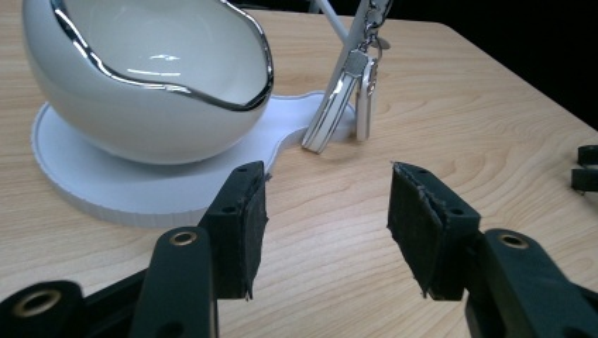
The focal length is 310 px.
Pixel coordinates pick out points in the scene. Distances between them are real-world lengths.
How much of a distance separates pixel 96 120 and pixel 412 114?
31.6 cm

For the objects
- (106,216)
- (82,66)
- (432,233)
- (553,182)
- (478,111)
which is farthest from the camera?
(478,111)

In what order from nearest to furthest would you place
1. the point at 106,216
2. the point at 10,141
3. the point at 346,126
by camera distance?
the point at 106,216 → the point at 10,141 → the point at 346,126

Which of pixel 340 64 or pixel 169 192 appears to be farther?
pixel 340 64

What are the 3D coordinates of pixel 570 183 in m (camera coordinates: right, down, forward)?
(0.307, 0.016, 0.344)

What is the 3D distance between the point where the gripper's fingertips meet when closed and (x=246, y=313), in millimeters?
103

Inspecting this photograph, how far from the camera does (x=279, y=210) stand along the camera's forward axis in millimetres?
224

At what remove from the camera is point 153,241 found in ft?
0.61

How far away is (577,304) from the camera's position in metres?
0.05

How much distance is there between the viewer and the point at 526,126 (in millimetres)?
413

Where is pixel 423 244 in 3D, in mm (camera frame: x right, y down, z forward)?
(33, 20, 81)

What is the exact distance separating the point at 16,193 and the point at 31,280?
61mm

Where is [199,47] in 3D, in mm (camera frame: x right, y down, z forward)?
(-76, -94, 233)

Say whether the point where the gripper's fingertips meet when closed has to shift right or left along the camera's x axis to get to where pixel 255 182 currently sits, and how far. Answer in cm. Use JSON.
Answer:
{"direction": "left", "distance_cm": 2.3}

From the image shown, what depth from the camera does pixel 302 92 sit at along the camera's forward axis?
0.33 metres

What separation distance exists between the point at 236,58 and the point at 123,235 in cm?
15.0

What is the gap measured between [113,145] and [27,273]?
7.9cm

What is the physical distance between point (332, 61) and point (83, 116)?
1.029 ft

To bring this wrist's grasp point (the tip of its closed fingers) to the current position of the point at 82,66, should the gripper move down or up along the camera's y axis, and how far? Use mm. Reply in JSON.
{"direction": "up", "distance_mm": 53}

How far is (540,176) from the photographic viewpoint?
339 mm

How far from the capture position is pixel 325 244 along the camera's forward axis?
0.21m

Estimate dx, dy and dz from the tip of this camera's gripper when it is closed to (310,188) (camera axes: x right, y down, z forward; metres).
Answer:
(0.000, 0.008, 0.132)

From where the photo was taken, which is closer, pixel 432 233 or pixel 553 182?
pixel 432 233

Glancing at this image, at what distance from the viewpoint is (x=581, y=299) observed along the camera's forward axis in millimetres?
51

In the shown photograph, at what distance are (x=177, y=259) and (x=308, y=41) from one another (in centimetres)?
41.1

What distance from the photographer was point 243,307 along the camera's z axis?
174 mm
